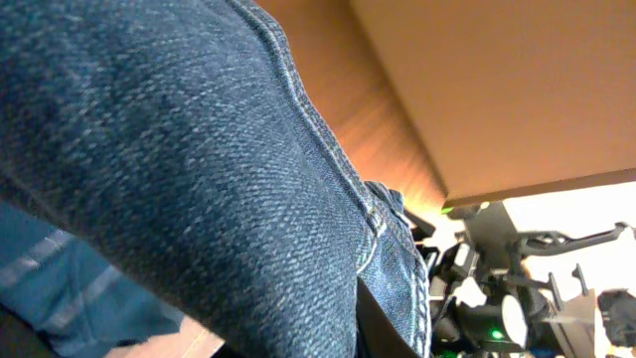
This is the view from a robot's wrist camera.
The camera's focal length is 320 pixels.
Is the jeans near (200, 169) right of the gripper or left of it? Use a full sentence.
Relative to the gripper, the jeans near (200, 169) is on the left.

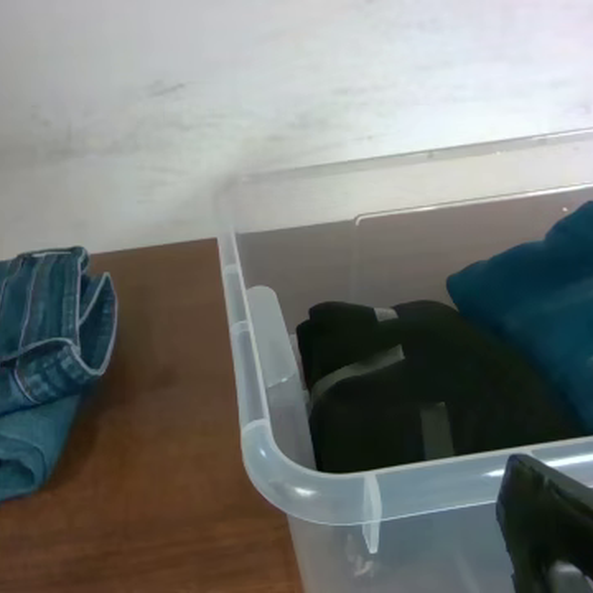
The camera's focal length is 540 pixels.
Is the folded black garment near (424, 387) right of the gripper or left of it? Use a full sentence.
Relative to the gripper, the folded black garment near (424, 387) is on the right.

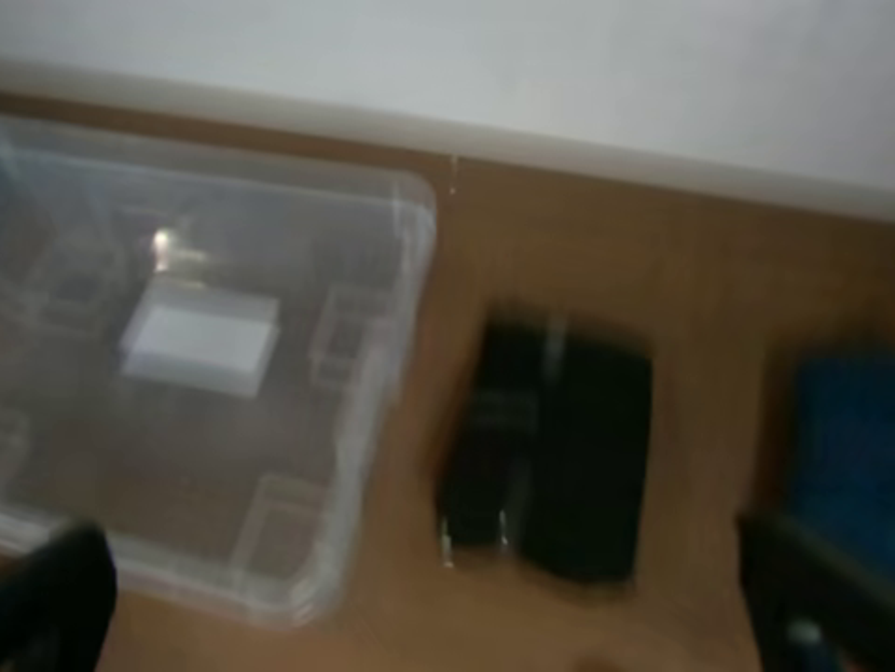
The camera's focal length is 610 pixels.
Is the folded black garment near (552, 448) right of the gripper or left of it? Use a full sentence.
Relative to the gripper, the folded black garment near (552, 448) is on the right.

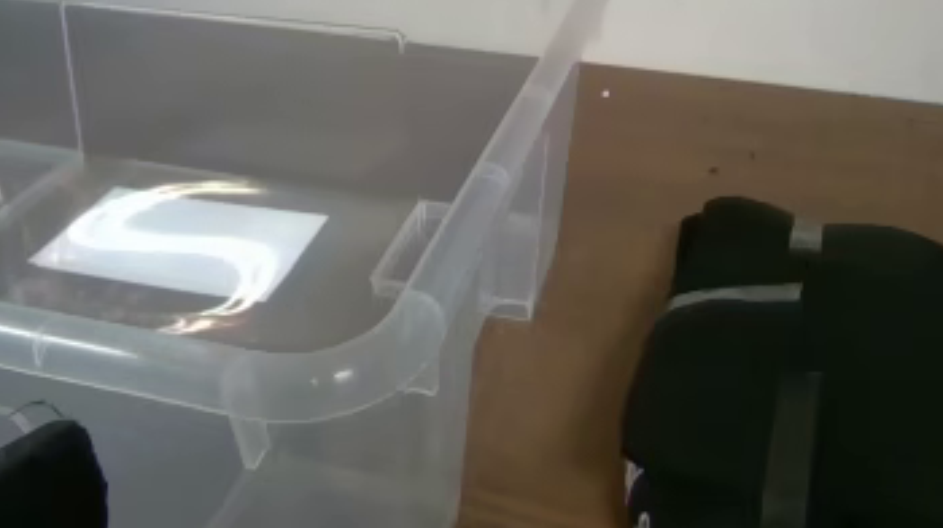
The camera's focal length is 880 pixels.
Is the container near (340, 351) right of the gripper or left of it? Use a full sentence.
Relative to the gripper, the container near (340, 351) is on the left.

